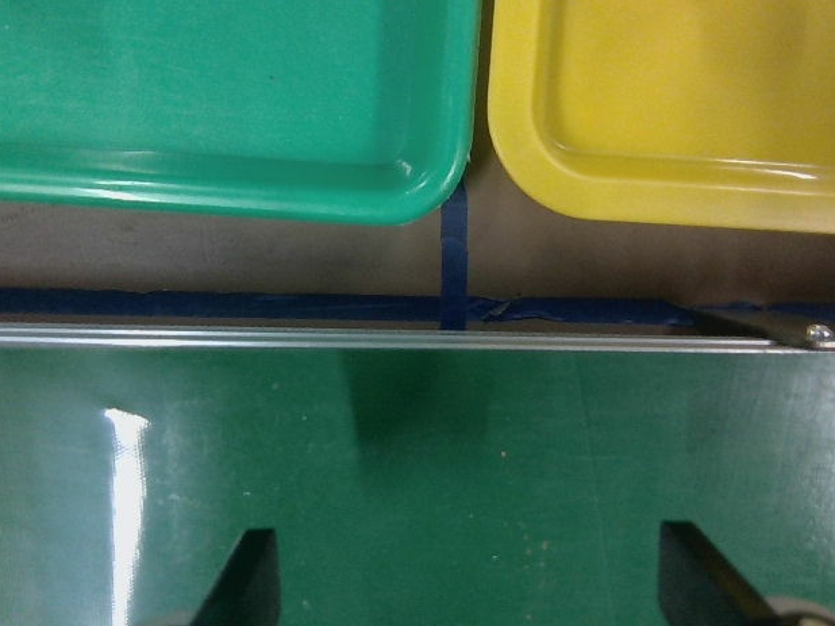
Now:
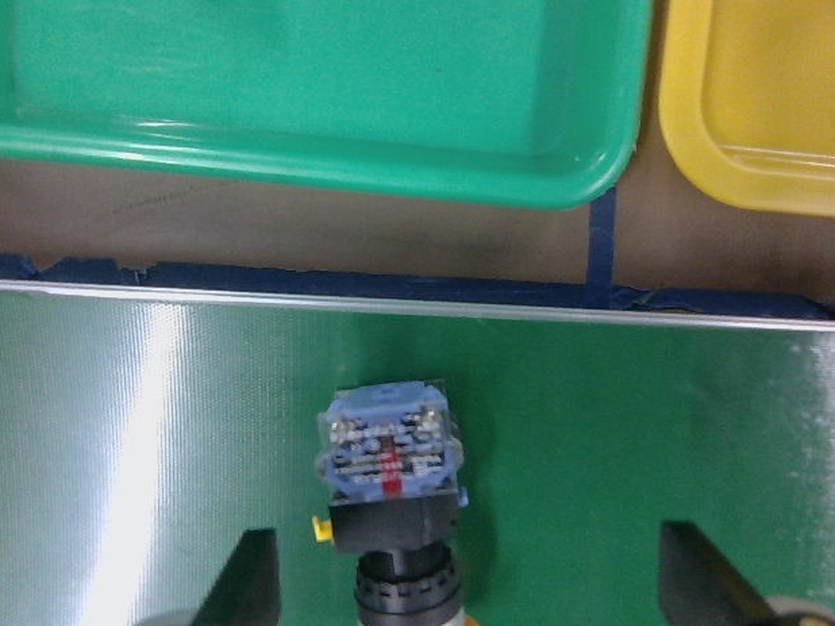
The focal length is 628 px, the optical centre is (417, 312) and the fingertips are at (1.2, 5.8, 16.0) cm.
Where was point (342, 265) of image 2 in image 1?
[186, 285]
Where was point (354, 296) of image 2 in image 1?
[200, 317]
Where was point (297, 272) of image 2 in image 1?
[139, 293]
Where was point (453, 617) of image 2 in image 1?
out of view
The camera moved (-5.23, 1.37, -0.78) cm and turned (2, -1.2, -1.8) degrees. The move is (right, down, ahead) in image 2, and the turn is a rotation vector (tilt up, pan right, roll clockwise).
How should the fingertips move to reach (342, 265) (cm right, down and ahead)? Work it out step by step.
Same point in image 1: (186, 285)
Lens distortion: small
With the camera's turn undone = (186, 285) rotated by (-2, 1.2, 1.8) degrees = (202, 300)
Parallax in x = 202 - 342 = -140 px
Pixels from centre = 202 - 417 = -215 px
Depth = (focal length × move right - pixels from centre × move ahead) / parallax = (628 × (-5.23) - (-215) × (-0.78)) / (-140) = (-3284.44 - 167.7) / (-140) = -3452.14 / (-140) = 24.7 cm
Right of the camera = (x - centre x) × depth / focal length = (342 - 417) × 24.7 / 628 = -2.9 cm
Down from the camera = (y - centre y) × depth / focal length = (265 - 312) × 24.7 / 628 = -1.8 cm
From the fingertips = (right, down, depth) - fingertips = (-2.9, -1.8, 24.7) - (1.2, 5.8, 16.0) = (-4.1, -7.6, 8.7) cm
If I closed now, would that point be between the fingertips? no
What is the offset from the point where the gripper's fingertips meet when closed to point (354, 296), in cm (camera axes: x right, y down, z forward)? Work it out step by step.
Same point in image 1: (200, 317)
Lens distortion: small
With the camera's turn undone = (200, 317) rotated by (-2, 1.2, 1.8) degrees = (214, 332)
Parallax in x = 214 - 354 = -140 px
Pixels from centre = 214 - 417 = -203 px
Depth = (focal length × move right - pixels from centre × move ahead) / parallax = (628 × (-5.23) - (-203) × (-0.78)) / (-140) = (-3284.44 - 158.34) / (-140) = -3442.78 / (-140) = 24.6 cm
Right of the camera = (x - centre x) × depth / focal length = (354 - 417) × 24.6 / 628 = -2.5 cm
Down from the camera = (y - centre y) × depth / focal length = (296 - 312) × 24.6 / 628 = -0.6 cm
From the fingertips = (right, down, depth) - fingertips = (-2.5, -0.6, 24.6) - (1.2, 5.8, 16.0) = (-3.7, -6.4, 8.6) cm
If I closed now, would that point be between the fingertips? no
